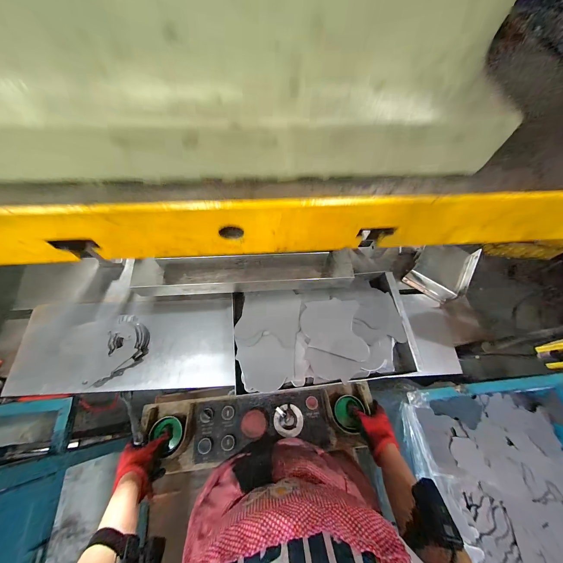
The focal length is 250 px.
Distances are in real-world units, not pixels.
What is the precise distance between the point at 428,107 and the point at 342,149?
66mm

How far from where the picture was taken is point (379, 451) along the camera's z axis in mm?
484

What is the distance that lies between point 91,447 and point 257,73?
3.244 ft

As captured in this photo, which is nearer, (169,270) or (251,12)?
(251,12)

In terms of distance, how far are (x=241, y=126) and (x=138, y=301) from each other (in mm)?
562

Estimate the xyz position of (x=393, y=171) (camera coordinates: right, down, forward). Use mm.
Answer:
(98, -97, 217)

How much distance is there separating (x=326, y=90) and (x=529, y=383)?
1499 mm

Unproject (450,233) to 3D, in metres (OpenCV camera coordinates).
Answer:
(0.186, -0.053, 0.272)

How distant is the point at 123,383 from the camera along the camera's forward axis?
1.777 ft

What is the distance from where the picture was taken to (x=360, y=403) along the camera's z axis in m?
0.588

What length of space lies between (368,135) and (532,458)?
145.3cm

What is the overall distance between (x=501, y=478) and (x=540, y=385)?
429 millimetres

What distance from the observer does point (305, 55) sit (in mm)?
156

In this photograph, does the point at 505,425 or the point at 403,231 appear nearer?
the point at 403,231

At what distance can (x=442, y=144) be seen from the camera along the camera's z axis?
20.3 centimetres

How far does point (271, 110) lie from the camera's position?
17.4 centimetres

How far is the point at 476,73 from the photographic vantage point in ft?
0.597

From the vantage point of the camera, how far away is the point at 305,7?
0.139 m

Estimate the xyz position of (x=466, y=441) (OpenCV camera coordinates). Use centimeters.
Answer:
(73.0, 63.2, 97.3)

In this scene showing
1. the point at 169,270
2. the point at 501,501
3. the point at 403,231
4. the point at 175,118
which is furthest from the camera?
the point at 501,501

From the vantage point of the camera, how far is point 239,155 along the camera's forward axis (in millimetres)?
193

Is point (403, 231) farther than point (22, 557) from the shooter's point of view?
No

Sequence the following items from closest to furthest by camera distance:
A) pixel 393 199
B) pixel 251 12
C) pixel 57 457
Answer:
pixel 251 12, pixel 393 199, pixel 57 457
